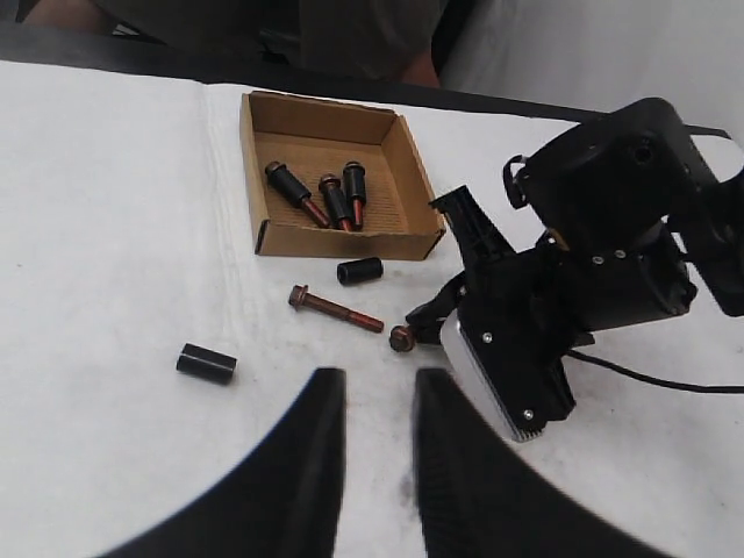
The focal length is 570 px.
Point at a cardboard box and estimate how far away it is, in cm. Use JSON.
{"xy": [310, 134], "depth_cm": 54.5}
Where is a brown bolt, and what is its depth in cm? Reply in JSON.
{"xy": [300, 297], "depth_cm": 41.0}
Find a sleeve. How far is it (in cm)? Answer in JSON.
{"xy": [352, 37], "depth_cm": 101.4}
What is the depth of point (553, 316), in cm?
31.0
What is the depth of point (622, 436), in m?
0.444
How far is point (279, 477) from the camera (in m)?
0.076
